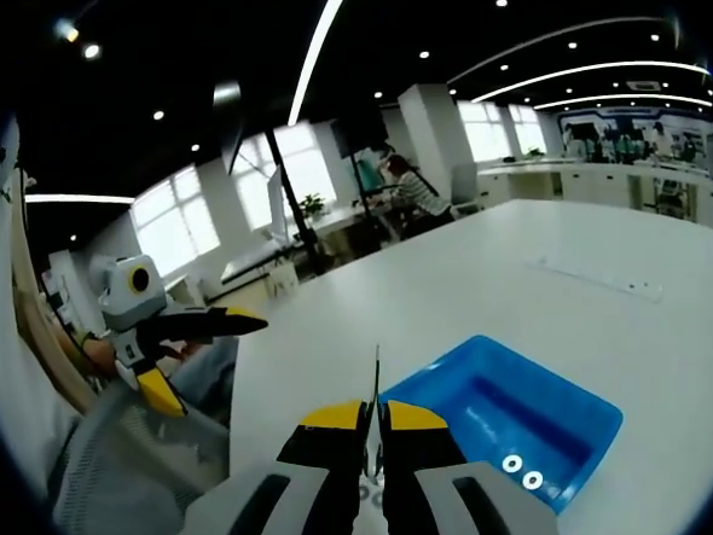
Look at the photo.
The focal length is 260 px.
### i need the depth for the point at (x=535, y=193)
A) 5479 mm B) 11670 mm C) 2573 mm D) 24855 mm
C)

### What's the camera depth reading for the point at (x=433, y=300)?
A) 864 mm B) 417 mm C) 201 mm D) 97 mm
B)

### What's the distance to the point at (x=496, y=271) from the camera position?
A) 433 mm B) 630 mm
A)

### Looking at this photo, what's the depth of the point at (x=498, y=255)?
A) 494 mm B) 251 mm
A)

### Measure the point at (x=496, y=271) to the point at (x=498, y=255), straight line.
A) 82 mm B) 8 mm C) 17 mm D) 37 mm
A)

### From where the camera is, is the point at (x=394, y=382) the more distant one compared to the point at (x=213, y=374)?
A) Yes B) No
B)

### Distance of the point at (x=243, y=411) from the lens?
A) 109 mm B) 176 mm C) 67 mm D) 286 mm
D)

